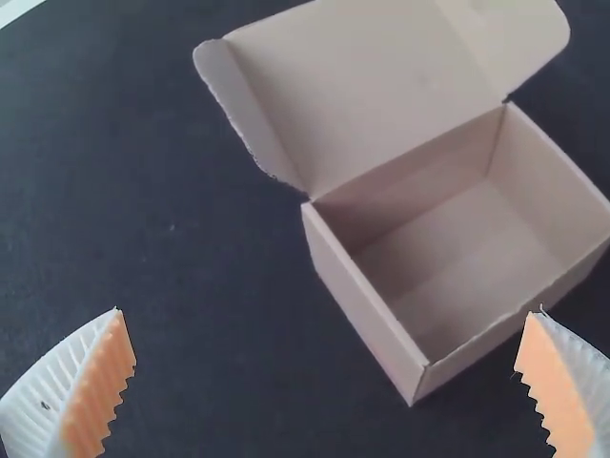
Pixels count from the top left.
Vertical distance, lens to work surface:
34.8 cm
